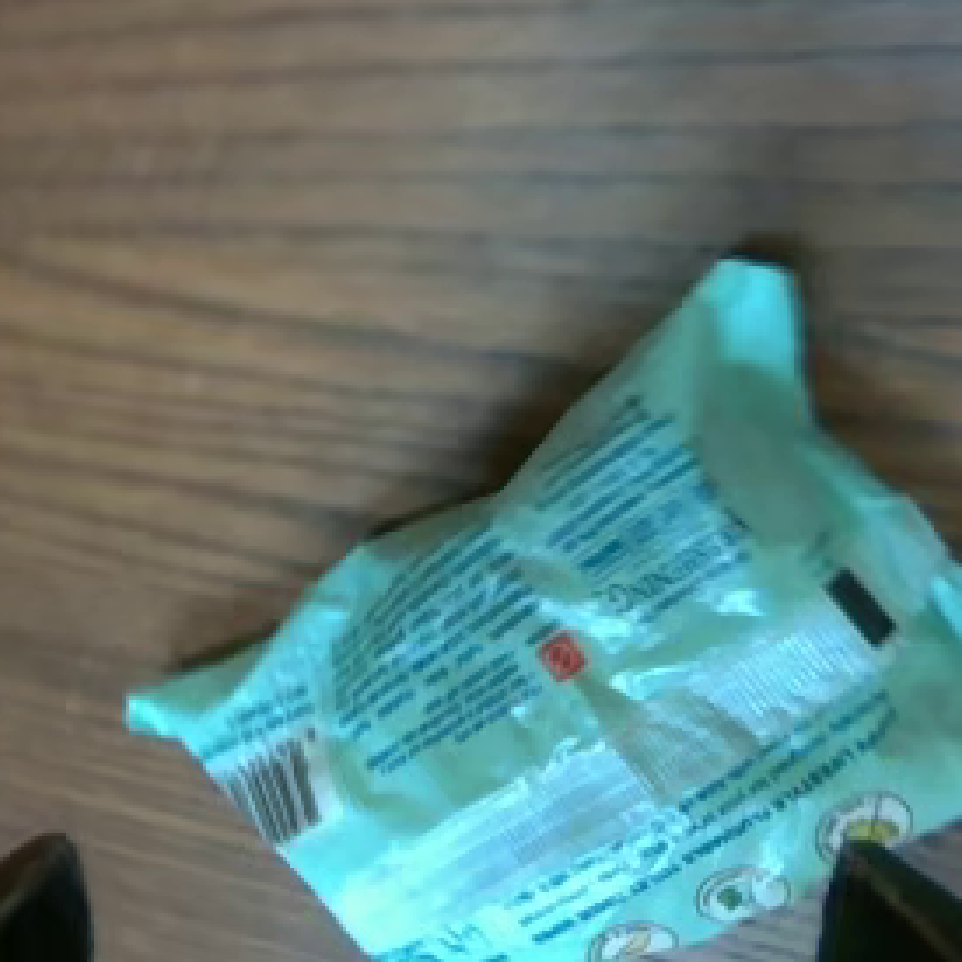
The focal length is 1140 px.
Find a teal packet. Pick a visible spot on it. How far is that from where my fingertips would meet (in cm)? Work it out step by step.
Where the fingertips would meet: at (445, 901), depth ≈ 9.5 cm
Teal packet: at (662, 676), depth ≈ 14.4 cm
Ahead = object depth − fingertip depth = 14.4 − 9.5 = 4.9 cm
Right of the fingertips ≈ 2.7 cm
Down from the fingertips ≈ -1.1 cm
Straight-line distance = √(ahead² + right² + down²) = √(4.9² + 2.7² + (-1.1)²) = 5.7 cm
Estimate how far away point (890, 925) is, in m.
0.080
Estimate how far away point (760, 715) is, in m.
0.143
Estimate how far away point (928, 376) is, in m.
0.156
